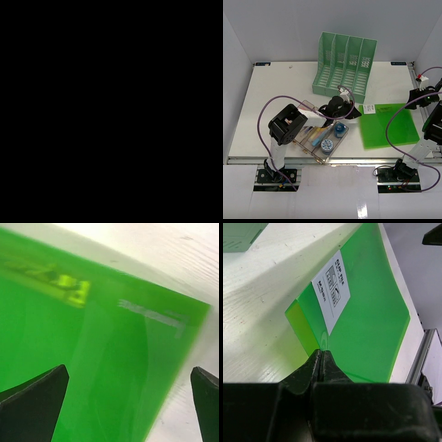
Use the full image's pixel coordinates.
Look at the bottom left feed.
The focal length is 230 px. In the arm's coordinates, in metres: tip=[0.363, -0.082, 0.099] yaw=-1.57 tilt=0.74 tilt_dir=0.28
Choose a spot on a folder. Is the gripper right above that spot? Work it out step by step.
Folder: pixel (67, 349)
Going straight down, the gripper lands at: (153, 348)
Error right in the image: about -0.098 m
Error up in the image: about -0.007 m
Image right, in the arm's axes = (cos(yaw), sin(yaw)) = (cos(-1.57), sin(-1.57)) = (0.001, -1.000)
Image up, in the arm's axes = (-sin(yaw), cos(yaw)) = (1.000, 0.001)
Move = error right * image right + error up * image up = -0.098 * (0.001, -1.000) + (-0.007) * (1.000, 0.001) = (-0.007, 0.098) m
Goal = tip + move = (0.363, -0.082) + (-0.007, 0.098) = (0.356, 0.016) m
Length of the move = sqrt((-0.007)^2 + 0.098^2) = 0.098 m
Lined up (within 0.02 m)? 0.098 >= 0.02, so no
